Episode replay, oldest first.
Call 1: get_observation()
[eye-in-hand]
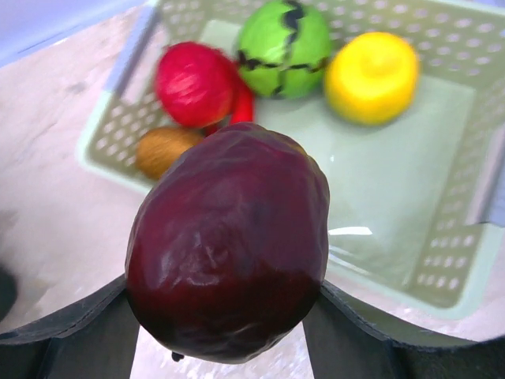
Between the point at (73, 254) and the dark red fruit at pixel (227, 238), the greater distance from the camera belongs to the point at (73, 254).
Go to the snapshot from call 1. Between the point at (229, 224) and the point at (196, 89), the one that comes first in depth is the point at (229, 224).
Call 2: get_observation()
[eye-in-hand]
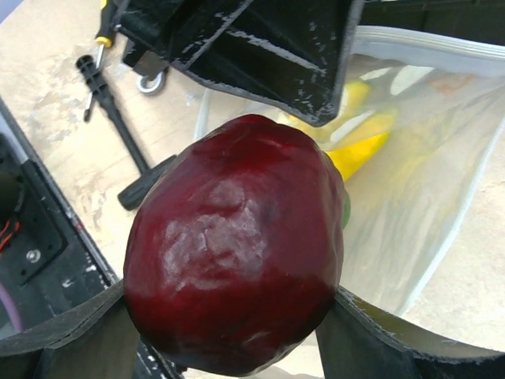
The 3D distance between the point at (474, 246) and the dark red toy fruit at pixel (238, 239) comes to 27 cm.
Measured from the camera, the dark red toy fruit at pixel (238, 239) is 9 cm away.
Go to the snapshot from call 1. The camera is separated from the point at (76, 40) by 38 cm.
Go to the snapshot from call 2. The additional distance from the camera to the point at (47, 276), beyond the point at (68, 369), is 31 cm.
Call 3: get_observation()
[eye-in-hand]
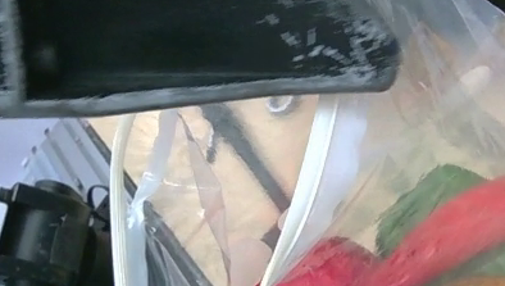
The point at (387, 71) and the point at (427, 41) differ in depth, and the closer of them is the point at (387, 71).
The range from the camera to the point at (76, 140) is 68 cm.
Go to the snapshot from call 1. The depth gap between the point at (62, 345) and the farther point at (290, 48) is 20 cm.
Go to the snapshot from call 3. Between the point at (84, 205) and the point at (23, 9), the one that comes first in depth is the point at (23, 9).
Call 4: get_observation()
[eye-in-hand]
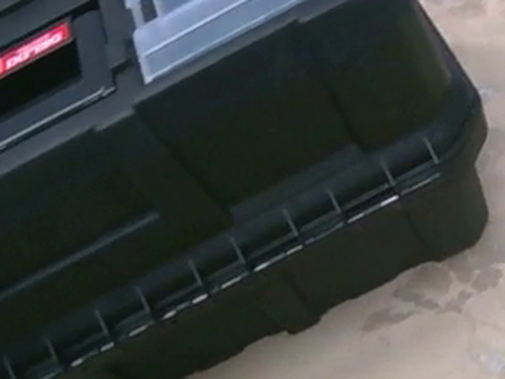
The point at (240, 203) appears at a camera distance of 40 cm.
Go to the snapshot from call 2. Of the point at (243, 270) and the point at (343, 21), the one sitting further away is the point at (343, 21).
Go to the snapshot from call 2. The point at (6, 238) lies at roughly 40 cm from the camera.
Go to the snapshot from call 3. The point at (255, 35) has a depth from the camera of 11 cm.
